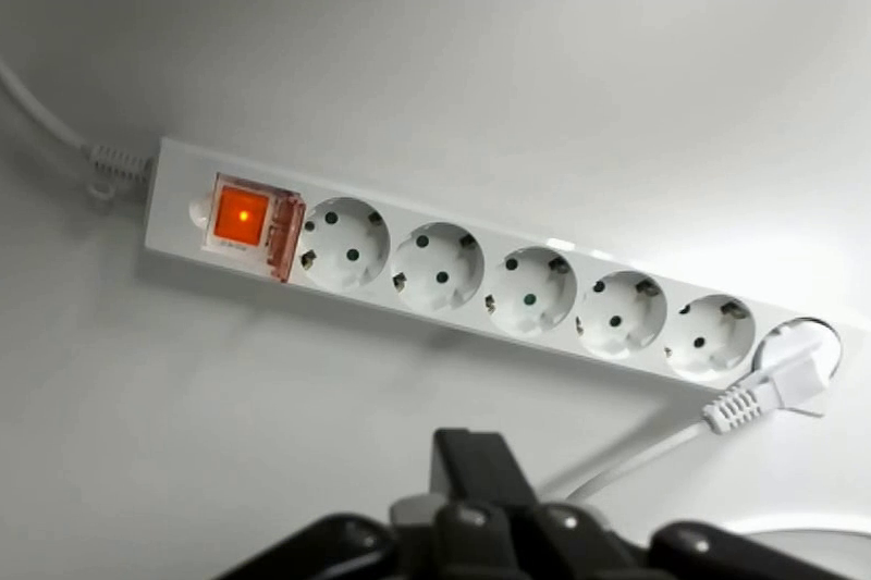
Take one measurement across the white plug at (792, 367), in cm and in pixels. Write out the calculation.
Physical size ≈ 5.8 cm
Edges: (740, 427), (826, 329)
Size in pixels = √((826 − 740)² + (427 − 329)²) = 130 px
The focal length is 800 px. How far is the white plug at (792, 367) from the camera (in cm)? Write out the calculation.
Distance from the camera = focal length × physical size ÷ size in pixels = 800 × 5.8 ÷ 130 = 35.7 cm
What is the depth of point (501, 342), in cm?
40.0
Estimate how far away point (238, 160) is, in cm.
33.4
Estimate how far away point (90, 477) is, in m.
0.43
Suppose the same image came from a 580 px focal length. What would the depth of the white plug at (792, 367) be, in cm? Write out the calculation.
Distance from the camera = focal length × physical size ÷ size in pixels = 580 × 5.8 ÷ 130 = 25.9 cm
